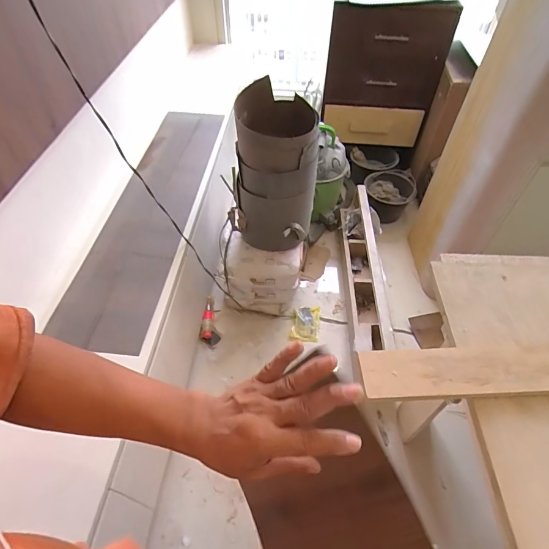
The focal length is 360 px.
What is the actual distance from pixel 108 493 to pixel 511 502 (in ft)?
2.420

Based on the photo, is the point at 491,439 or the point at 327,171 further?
the point at 327,171

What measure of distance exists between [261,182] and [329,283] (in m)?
0.654

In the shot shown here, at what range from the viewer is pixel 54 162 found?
103.5 cm

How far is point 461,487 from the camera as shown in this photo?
44.50 inches

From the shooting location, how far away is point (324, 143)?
1.611m

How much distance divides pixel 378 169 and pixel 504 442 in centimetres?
170.6

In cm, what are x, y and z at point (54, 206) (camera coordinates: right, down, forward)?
(-67.0, -20.6, 111.0)

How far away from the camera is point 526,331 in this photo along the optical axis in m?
0.626

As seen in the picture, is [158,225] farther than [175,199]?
No

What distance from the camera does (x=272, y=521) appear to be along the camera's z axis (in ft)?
1.491

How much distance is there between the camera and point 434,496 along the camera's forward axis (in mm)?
1166

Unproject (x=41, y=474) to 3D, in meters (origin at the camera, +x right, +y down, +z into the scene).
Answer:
(-0.453, 0.387, 0.707)

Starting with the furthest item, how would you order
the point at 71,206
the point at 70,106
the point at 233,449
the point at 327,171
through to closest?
the point at 327,171 > the point at 71,206 > the point at 70,106 > the point at 233,449

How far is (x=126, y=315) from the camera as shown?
100.6 centimetres

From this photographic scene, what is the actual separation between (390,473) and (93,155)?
41.26 inches

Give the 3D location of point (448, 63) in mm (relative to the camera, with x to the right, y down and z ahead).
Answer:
(810, -981, 1696)

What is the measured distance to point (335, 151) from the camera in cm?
163.6

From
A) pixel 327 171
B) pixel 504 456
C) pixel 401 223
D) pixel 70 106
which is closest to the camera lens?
pixel 504 456

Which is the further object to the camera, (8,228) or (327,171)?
(327,171)

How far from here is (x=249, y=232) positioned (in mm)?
1363

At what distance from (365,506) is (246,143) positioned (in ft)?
3.344

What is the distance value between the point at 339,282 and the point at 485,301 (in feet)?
3.160
